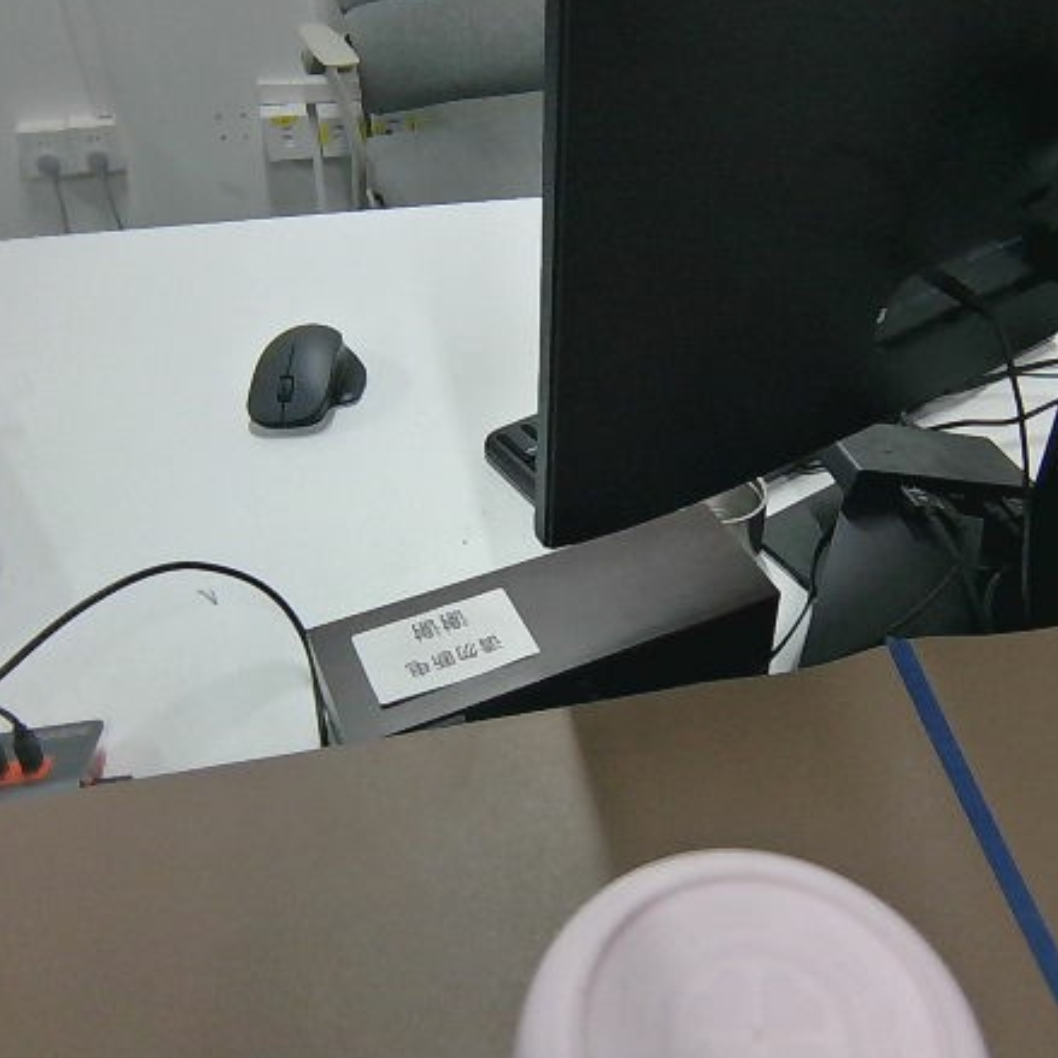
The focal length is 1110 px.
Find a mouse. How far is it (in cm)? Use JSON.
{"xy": [307, 372], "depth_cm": 77.8}
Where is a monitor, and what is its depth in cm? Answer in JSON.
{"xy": [798, 136], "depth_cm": 41.2}
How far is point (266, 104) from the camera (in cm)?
211.0
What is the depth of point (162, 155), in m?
2.129
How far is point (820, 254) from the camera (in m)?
0.461
